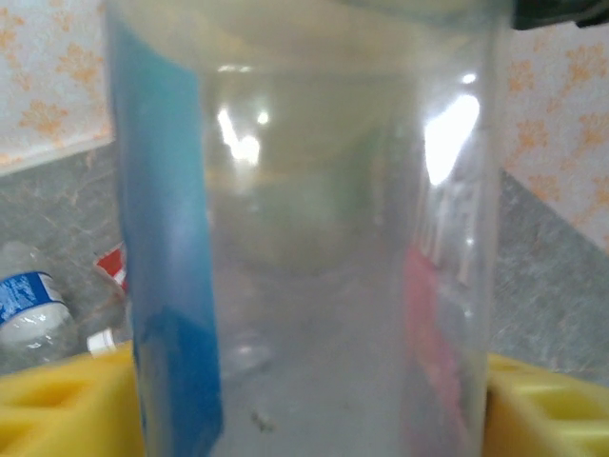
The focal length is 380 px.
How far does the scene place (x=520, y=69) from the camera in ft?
1.915

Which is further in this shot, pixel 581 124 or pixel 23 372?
pixel 581 124

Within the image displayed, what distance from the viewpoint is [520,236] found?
1.713 ft

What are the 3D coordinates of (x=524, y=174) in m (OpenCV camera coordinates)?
(0.391, -0.095, 0.645)

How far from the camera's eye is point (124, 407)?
0.080 meters

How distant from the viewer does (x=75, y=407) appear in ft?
0.215

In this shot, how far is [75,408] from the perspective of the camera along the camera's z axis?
0.065 m

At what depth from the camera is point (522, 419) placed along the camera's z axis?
64 mm

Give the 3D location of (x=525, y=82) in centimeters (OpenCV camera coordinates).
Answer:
(35.7, -23.2, 58.5)

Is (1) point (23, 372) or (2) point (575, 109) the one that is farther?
(2) point (575, 109)

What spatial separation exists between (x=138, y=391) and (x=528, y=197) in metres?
0.626

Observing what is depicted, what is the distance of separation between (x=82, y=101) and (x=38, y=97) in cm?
5.2

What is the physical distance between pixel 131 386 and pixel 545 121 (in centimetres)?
68.8

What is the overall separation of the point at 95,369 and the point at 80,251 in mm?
421

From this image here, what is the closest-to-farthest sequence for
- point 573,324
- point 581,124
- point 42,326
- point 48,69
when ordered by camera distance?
point 42,326 → point 573,324 → point 48,69 → point 581,124

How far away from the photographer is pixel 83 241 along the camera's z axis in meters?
0.450

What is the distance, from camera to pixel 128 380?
0.082 metres
